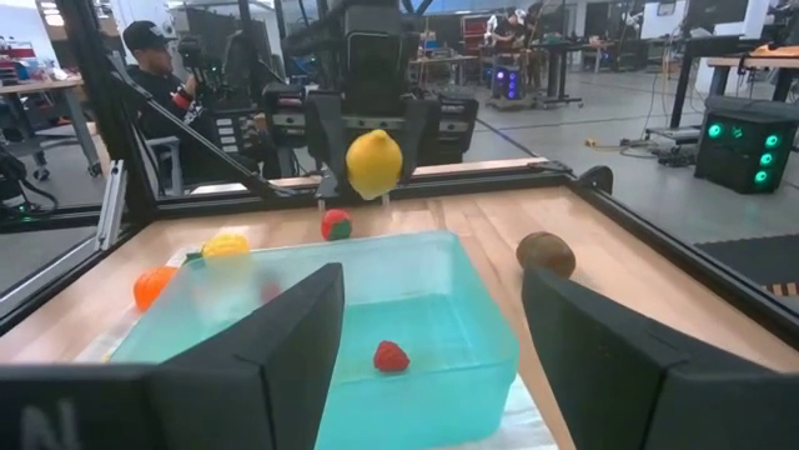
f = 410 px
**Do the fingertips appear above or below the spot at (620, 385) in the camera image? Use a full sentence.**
The fingertips appear above the spot at (620, 385) in the camera image.

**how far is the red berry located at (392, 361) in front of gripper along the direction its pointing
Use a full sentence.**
The red berry located at (392, 361) lies ahead of the gripper tips, along the gripper axis, by 0.157 metres.

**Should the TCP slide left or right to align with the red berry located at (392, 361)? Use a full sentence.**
The red berry located at (392, 361) lies to the gripper's left.

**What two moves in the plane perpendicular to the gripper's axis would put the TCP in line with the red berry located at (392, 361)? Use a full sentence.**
In the tool frame, pointing the fingers straight at the red berry located at (392, 361) calls for a shift of 0.014 metres left and 0.151 metres down.

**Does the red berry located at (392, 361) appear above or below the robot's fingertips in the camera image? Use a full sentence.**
In the camera image, the red berry located at (392, 361) is below the robot's fingertips.

